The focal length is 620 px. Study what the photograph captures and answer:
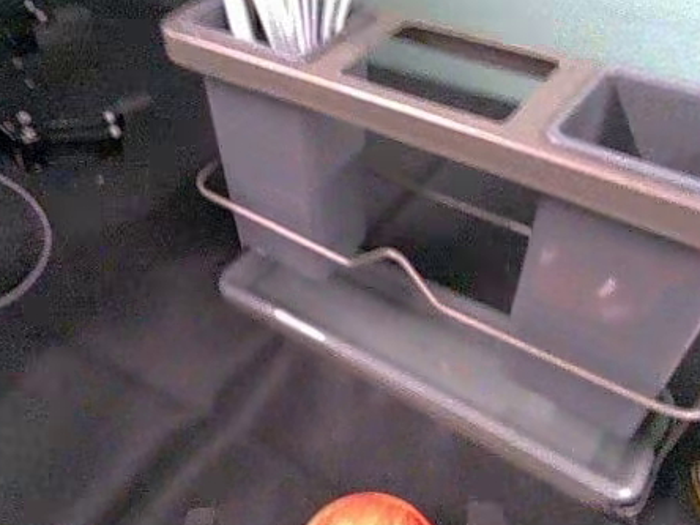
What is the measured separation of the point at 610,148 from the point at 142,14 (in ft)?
1.82

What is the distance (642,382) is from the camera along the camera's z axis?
0.744ft

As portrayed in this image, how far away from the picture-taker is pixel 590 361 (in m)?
0.24

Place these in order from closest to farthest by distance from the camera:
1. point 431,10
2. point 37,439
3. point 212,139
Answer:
1. point 37,439
2. point 212,139
3. point 431,10

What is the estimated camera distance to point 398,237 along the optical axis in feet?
1.32

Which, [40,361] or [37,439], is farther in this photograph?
[40,361]

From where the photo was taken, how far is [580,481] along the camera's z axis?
266 millimetres

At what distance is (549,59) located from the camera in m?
0.23

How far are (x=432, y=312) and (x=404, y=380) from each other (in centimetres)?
5.4

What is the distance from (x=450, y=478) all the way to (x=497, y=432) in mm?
30

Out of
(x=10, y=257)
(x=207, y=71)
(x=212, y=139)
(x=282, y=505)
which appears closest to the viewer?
(x=207, y=71)

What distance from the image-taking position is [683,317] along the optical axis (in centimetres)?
20.1

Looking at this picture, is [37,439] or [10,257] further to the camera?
[10,257]

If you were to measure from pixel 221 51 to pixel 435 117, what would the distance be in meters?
0.09

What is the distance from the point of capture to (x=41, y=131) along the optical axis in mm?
310

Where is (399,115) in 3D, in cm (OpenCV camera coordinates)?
(1.6, -4.8, 20.7)

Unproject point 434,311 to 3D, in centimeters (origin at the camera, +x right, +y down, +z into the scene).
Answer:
(4.6, 2.7, 34.4)

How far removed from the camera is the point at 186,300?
1.180ft

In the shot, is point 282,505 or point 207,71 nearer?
point 207,71

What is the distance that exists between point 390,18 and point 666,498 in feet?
0.77

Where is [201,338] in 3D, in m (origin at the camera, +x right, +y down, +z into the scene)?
(-0.083, 0.042, 0.340)

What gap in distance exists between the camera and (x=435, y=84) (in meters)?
0.53

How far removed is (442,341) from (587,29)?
1.833 ft
